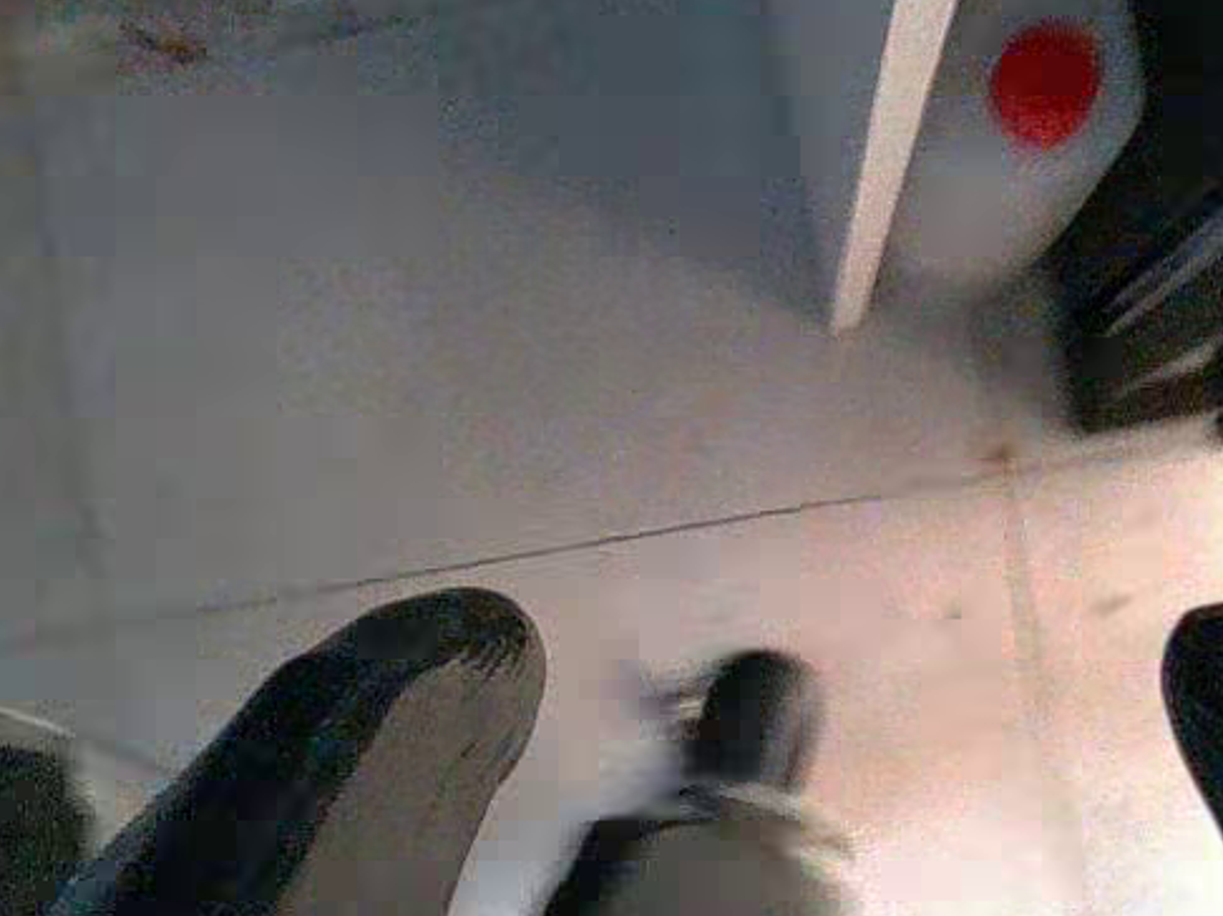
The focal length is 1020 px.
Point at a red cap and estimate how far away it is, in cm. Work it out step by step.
Pixel: (1012, 101)
Endpoints: (990, 84), (1100, 84)
Apparent size = 1100 - 990 = 110 px
Real size ≈ 4.6 cm
Distance from the camera = focal length · real size / apparent size = 1020 · 4.6 / 110 = 42.7 cm
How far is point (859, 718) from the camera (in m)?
0.617
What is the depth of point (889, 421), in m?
0.616
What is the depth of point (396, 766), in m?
0.071
